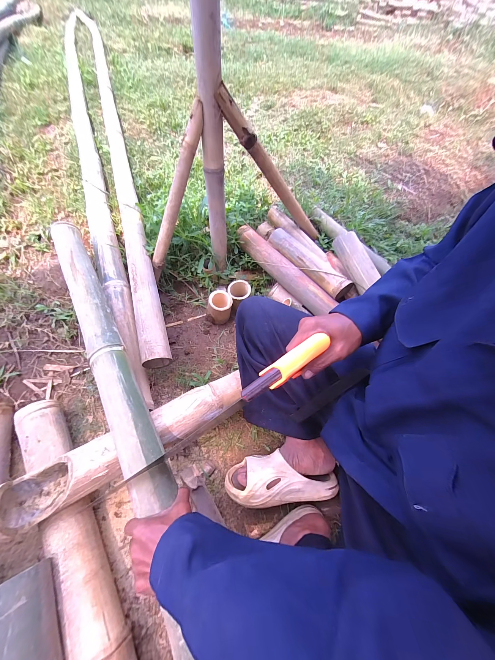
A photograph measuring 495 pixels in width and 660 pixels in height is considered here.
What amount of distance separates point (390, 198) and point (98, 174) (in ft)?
4.500

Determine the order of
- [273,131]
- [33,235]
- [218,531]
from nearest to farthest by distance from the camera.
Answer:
[218,531]
[33,235]
[273,131]

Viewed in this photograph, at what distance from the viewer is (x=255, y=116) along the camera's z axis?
1451 mm

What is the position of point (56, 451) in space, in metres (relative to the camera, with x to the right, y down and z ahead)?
(-0.427, 0.271, 0.514)

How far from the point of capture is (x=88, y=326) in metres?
0.520

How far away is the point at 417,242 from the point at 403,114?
1.220 m

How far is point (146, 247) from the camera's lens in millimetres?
751

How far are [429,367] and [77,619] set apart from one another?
64.4cm

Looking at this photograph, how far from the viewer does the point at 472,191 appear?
1239mm

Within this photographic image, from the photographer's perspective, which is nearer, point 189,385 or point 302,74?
point 189,385

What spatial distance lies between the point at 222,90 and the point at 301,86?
1.787 m

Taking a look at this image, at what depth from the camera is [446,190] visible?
1223 mm

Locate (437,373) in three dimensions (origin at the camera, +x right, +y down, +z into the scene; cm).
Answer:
(16.9, 3.9, 20.4)

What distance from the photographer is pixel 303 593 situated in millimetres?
225

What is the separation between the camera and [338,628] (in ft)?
0.619

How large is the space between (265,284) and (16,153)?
4.825 ft

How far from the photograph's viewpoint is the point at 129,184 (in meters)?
0.950

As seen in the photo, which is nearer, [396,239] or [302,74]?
[396,239]

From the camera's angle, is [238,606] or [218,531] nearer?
[238,606]

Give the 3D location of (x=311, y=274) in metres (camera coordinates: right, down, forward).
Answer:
(0.212, -0.184, 0.761)

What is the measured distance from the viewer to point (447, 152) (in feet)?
4.536

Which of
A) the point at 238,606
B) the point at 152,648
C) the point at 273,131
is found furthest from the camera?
the point at 273,131

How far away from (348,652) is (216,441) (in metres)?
0.484
